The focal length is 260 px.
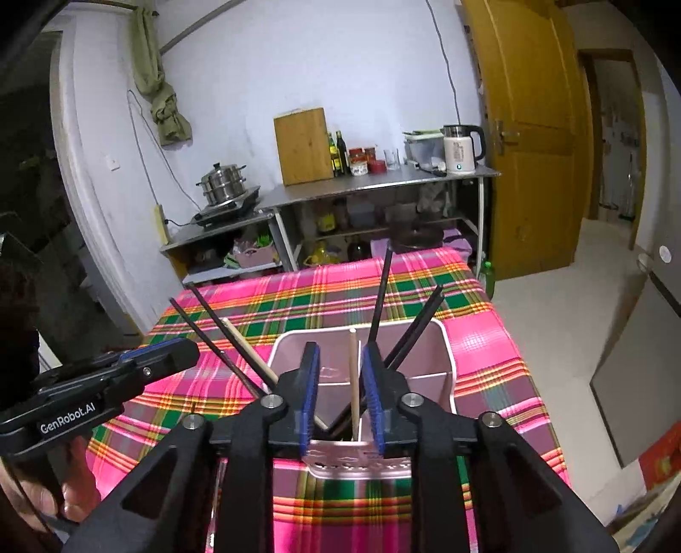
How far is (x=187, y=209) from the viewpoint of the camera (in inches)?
59.13

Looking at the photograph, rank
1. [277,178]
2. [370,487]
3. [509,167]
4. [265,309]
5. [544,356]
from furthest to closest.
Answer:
1. [277,178]
2. [509,167]
3. [544,356]
4. [265,309]
5. [370,487]

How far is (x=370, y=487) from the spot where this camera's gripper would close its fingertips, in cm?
19.7

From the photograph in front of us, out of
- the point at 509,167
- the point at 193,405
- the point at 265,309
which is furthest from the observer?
the point at 509,167

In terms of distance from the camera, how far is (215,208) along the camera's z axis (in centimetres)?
122.4

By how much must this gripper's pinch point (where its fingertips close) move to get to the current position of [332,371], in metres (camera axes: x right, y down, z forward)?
(-0.008, 0.053, 0.133)

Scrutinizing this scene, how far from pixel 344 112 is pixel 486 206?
3.232 ft

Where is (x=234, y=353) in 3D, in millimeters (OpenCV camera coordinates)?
(-185, 120, 428)

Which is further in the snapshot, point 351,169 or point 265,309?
point 351,169

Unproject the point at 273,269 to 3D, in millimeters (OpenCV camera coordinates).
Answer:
(-352, -86, 1372)

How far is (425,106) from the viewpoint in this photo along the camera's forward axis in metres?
1.229

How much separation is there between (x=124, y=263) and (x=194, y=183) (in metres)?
0.791

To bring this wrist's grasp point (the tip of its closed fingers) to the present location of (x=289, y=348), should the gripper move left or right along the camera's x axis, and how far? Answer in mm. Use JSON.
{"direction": "left", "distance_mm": 48}

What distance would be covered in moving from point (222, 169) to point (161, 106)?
69.4 cm

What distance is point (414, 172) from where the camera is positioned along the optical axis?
47.94 inches

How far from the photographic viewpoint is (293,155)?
140.2cm

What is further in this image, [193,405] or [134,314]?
[134,314]

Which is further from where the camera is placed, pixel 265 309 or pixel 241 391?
pixel 265 309

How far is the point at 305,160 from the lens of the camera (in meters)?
1.403

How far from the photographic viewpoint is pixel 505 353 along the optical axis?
1.000ft

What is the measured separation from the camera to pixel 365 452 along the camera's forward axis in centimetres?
17.7

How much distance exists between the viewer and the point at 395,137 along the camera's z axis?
1.356 m

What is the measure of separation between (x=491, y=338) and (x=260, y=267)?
3.928ft

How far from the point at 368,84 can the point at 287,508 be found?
5.672ft

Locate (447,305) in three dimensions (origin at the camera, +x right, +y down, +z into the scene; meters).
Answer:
(0.184, 0.033, 0.419)

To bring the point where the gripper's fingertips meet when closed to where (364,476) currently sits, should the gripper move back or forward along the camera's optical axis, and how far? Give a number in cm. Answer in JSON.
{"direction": "forward", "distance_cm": 9.4}

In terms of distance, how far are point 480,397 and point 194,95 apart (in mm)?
1987
